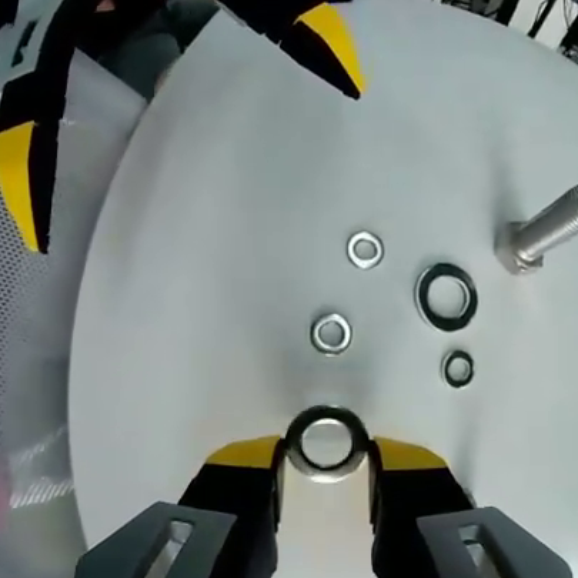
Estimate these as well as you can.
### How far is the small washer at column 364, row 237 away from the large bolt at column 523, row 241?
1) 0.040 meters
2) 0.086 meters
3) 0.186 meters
2

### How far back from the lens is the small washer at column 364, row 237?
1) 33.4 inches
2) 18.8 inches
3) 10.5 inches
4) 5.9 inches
4

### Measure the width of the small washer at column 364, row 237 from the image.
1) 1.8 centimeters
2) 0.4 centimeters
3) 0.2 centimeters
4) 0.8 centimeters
1

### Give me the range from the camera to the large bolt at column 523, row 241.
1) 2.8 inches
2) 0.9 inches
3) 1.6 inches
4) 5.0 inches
4

